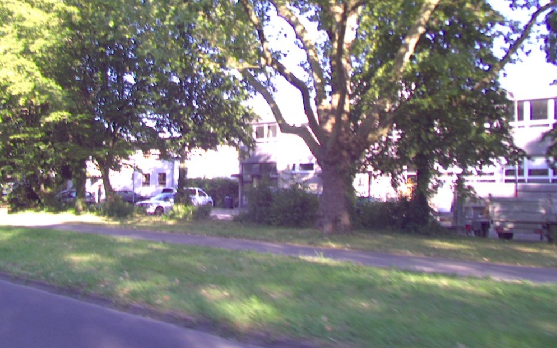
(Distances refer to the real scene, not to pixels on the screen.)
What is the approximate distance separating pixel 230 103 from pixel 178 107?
3.13 m

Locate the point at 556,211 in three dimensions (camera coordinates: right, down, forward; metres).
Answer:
(8.82, 1.16, 19.07)

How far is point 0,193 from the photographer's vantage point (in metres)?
33.2

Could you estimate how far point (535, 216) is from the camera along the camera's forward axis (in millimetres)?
18895

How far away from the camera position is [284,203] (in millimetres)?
21909

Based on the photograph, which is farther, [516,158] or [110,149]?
[110,149]

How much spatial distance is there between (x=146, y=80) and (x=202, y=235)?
16.4m

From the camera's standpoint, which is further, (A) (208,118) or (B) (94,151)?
(A) (208,118)

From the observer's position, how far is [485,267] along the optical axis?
35.2ft

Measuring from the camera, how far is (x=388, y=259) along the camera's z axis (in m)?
11.6

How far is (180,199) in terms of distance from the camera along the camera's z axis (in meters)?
26.8

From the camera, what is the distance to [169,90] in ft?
87.9

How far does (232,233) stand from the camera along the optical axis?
17.0 meters

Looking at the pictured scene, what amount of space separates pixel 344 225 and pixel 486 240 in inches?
164

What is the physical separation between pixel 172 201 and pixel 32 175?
8777 millimetres

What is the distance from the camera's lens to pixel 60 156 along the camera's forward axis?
2863 centimetres

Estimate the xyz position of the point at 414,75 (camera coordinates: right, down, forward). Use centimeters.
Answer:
(429, -305, 1852)

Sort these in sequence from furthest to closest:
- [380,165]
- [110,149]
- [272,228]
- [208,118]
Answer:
[208,118], [110,149], [380,165], [272,228]

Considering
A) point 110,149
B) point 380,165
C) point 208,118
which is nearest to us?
point 380,165

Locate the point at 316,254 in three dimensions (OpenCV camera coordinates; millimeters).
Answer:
(746, 1607, 11615)

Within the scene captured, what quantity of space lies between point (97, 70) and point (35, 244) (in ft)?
58.1

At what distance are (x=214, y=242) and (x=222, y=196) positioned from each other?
3769cm

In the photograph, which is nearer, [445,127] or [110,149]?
[445,127]
